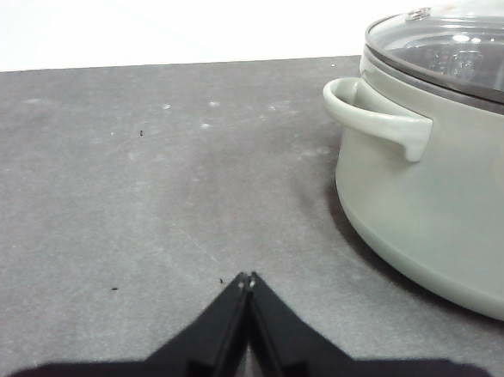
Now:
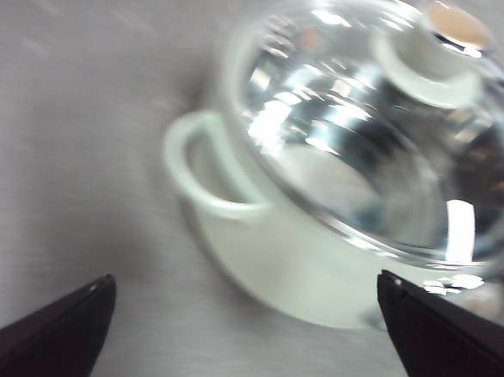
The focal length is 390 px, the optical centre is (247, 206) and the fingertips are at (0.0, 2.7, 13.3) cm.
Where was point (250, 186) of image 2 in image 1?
[409, 113]
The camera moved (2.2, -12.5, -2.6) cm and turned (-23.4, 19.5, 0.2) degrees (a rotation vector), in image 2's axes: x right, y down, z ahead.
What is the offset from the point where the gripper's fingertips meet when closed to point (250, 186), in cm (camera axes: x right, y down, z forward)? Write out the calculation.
Same point in image 1: (409, 113)
Lens distortion: small
Corrected for the turn = (409, 113) rotated by (23.4, -19.5, -0.2) degrees = (282, -69)
Disparity in y = -69 - 186 = -255 px
Pixels from centre = -69 - 206 = -275 px
Depth = (focal length × move down - pixels from centre × move ahead) / disparity = (390 × (-12.5) - (-275) × (-2.6)) / (-255) = (-4875 - 715) / (-255) = -5590 / (-255) = 21.9 cm
Right of the camera = (x - centre x) × depth / focal length = (250 - 247) × 21.9 / 390 = 0.2 cm
Down from the camera = (y - centre y) × depth / focal length = (186 - 206) × 21.9 / 390 = -1.1 cm
Offset = (right, down, depth) - fingertips = (0.2, -1.1, 21.9) - (0.0, 2.7, 13.3) = (0.2, -3.8, 8.6) cm
Would closing now pinch that exact spot? no
